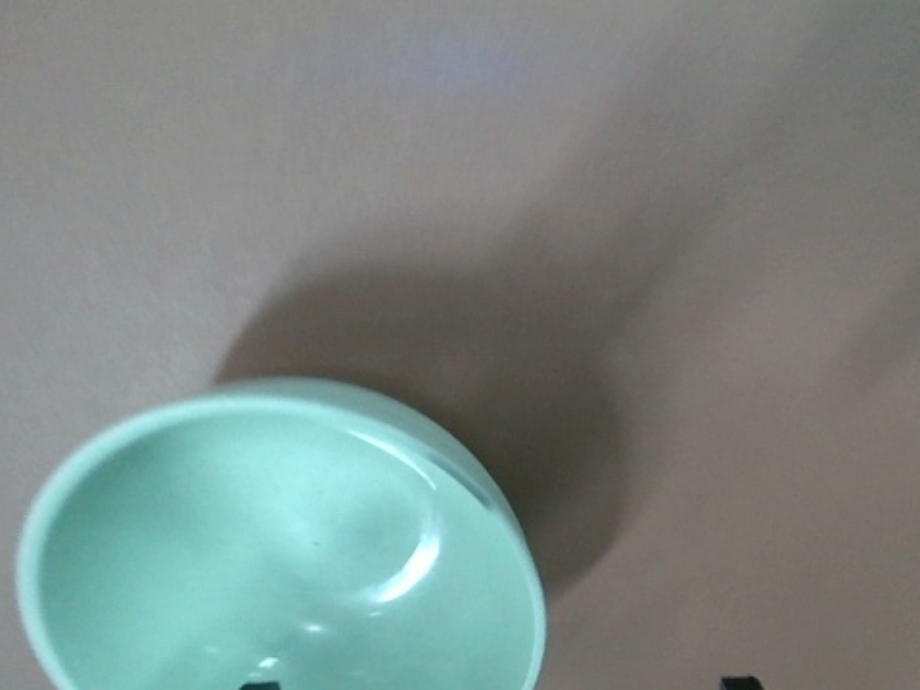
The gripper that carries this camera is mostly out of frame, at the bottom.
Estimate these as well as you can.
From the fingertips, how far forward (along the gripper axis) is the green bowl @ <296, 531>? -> ~6.7 centimeters
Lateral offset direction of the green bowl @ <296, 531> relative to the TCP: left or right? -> Left
